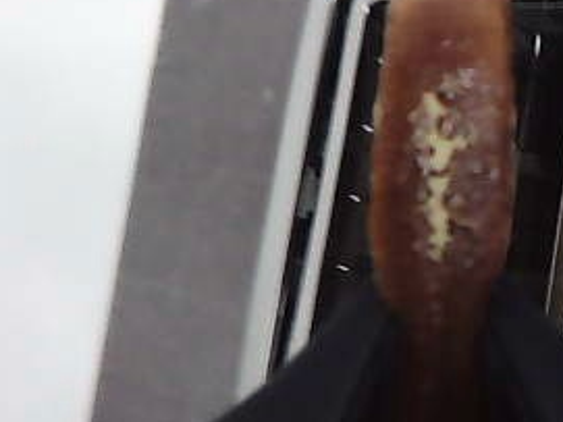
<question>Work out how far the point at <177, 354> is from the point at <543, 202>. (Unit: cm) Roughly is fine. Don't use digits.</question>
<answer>Forty-four centimetres</answer>
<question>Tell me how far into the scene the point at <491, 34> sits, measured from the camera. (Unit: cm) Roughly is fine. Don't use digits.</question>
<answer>Eleven centimetres</answer>
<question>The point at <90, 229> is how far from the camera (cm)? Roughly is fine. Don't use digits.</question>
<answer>Seventy-two centimetres</answer>
